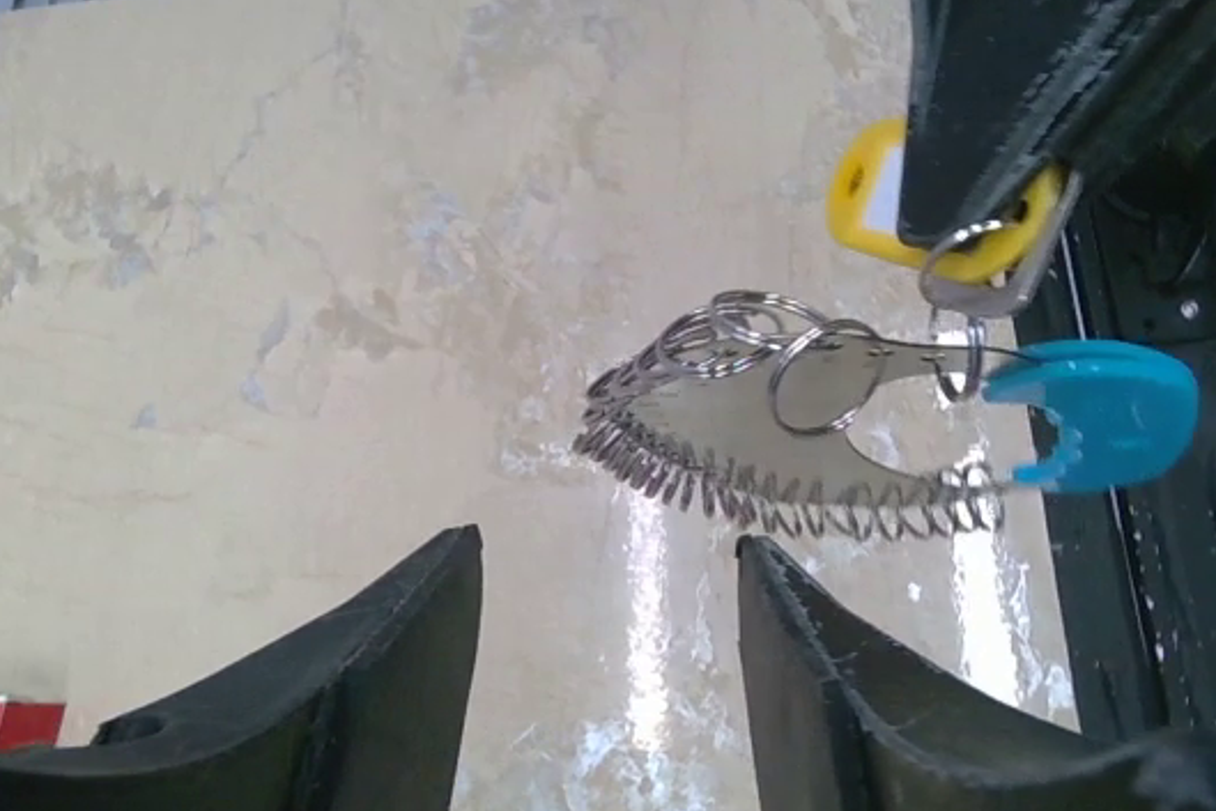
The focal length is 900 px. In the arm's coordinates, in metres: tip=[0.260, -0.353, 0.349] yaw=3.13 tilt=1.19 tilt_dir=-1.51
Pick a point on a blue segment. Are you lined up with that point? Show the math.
Blue segment: at (1143, 416)
Spot straight below the gripper: (740, 669)
Gap right in the picture: about 0.089 m
Gap up in the picture: about 0.021 m
Picture right, in the arm's axes = (cos(yaw), sin(yaw)) = (cos(3.13), sin(3.13)) = (-1.000, 0.012)
Picture up, in the arm's axes = (-sin(yaw), cos(yaw)) = (-0.012, -1.000)
Move = gap right * picture right + gap up * picture up = 0.089 * (-1.000, 0.012) + 0.021 * (-0.012, -1.000) = (-0.089, -0.020) m
Target = tip + move = (0.260, -0.353) + (-0.089, -0.020) = (0.171, -0.373) m
Distance to move = sqrt((-0.089)^2 + (-0.020)^2) = 0.091 m
Lined up (within 0.02 m)? 0.091 >= 0.02, so no
